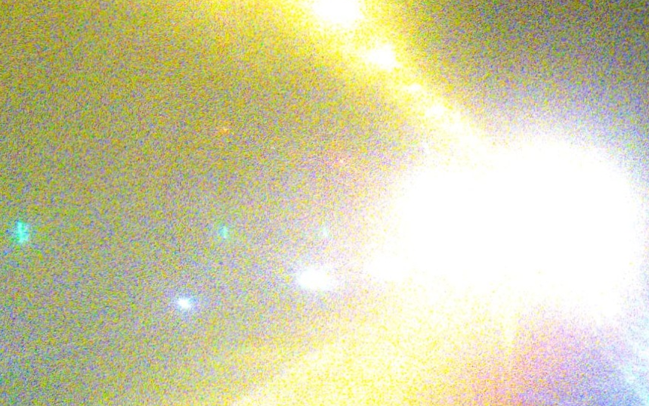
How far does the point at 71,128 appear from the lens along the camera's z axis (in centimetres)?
4131

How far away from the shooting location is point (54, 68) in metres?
38.9

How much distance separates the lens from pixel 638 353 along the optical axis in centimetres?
3226

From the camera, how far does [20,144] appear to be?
124 feet

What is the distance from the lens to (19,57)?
3660 centimetres

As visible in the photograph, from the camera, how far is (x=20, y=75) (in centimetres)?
3682

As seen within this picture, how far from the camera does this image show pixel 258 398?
74.7 feet

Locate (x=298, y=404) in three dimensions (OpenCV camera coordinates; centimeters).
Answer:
(-22, 172, 2219)

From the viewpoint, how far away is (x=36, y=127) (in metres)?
39.1

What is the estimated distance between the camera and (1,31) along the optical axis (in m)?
34.7
